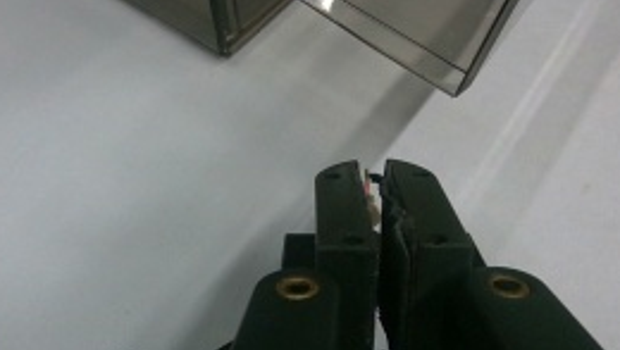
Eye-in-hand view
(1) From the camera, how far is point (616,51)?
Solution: In camera coordinates, point (616,51) has a depth of 0.164 metres.
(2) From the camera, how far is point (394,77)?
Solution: In camera coordinates, point (394,77) has a depth of 0.157 metres.
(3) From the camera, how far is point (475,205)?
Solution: In camera coordinates, point (475,205) has a depth of 0.136 metres.
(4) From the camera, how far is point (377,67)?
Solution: In camera coordinates, point (377,67) has a depth of 0.159 metres.
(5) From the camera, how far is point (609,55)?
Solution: In camera coordinates, point (609,55) has a depth of 0.163 metres.
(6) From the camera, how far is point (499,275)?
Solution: In camera coordinates, point (499,275) has a depth of 0.072 metres.
